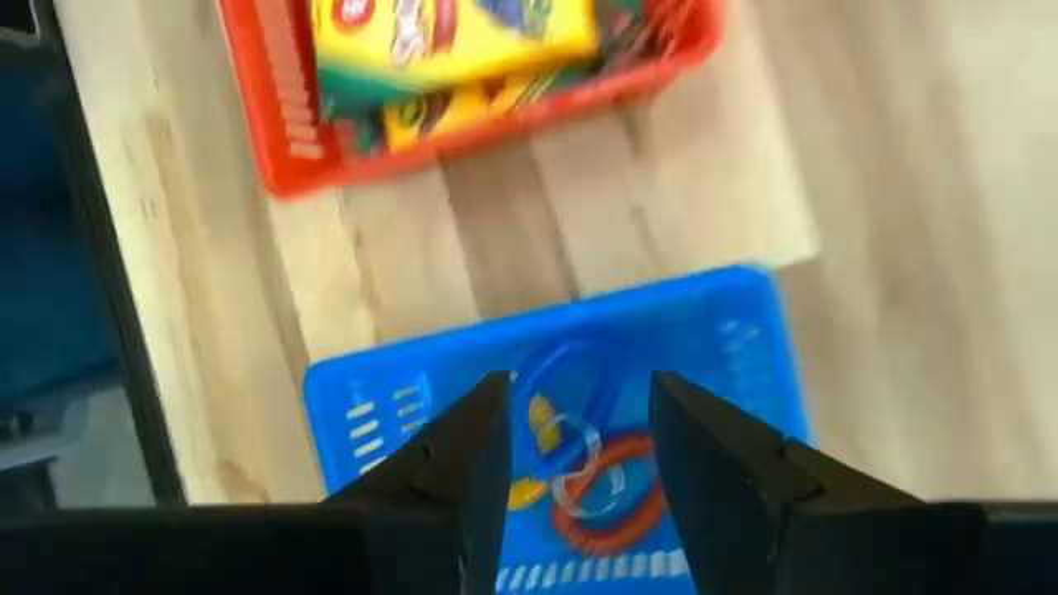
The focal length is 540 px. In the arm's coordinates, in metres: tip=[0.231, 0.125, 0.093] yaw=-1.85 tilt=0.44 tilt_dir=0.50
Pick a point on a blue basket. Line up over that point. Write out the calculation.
Blue basket: at (691, 324)
Where the gripper would land: (652, 333)
Offset right in the image: about 0.014 m
Offset up in the image: about 0.004 m
Image right, in the arm's axes = (cos(yaw), sin(yaw)) = (cos(-1.85), sin(-1.85)) = (-0.276, -0.961)
Image up, in the arm's axes = (-sin(yaw), cos(yaw)) = (0.961, -0.276)
Move = offset right * image right + offset up * image up = 0.014 * (-0.276, -0.961) + 0.004 * (0.961, -0.276) = (0.000, -0.015) m
Target = tip + move = (0.231, 0.125) + (0.000, -0.015) = (0.231, 0.110) m
Length of the move = sqrt(0.000^2 + (-0.015)^2) = 0.015 m
Lined up before the move (within 0.02 m)? 0.015 < 0.02, so yes
